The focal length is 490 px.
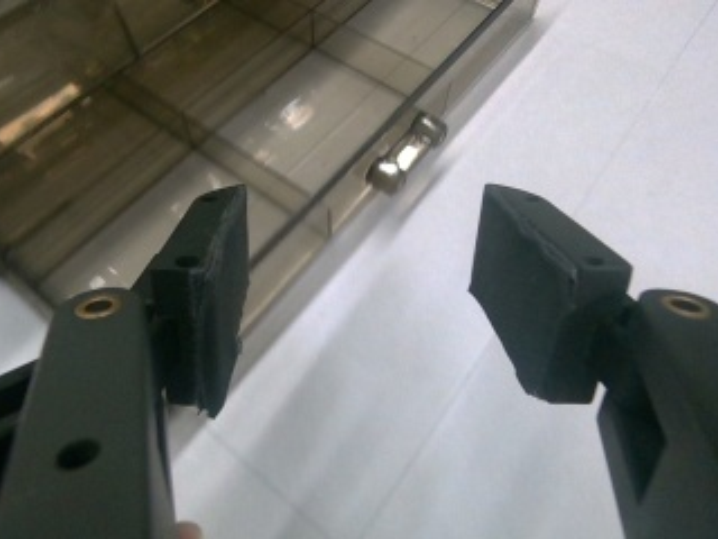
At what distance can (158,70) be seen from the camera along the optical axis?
0.559 feet

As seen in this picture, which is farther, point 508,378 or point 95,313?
point 508,378

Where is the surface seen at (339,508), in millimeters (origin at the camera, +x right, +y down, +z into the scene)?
(-5, 61, 124)

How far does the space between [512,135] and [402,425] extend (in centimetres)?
11.6

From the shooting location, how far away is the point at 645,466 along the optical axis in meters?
0.068

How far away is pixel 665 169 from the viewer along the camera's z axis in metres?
0.180

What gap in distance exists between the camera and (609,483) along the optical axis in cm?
12.8

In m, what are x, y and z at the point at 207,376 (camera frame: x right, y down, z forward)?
(-0.026, 0.018, 0.082)

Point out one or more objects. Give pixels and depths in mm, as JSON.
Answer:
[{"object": "pulled-out drawer", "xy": [196, 124], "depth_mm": 184}]

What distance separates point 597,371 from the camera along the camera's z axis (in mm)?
82

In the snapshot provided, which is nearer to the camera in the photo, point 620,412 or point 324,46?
point 620,412

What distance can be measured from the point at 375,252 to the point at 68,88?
10.9cm

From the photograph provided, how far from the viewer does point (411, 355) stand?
5.67 inches

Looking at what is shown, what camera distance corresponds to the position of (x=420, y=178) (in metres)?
0.176

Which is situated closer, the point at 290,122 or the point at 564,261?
the point at 564,261

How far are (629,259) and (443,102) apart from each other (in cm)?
8.3

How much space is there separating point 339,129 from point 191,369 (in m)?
0.130

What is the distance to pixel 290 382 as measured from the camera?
0.460 ft
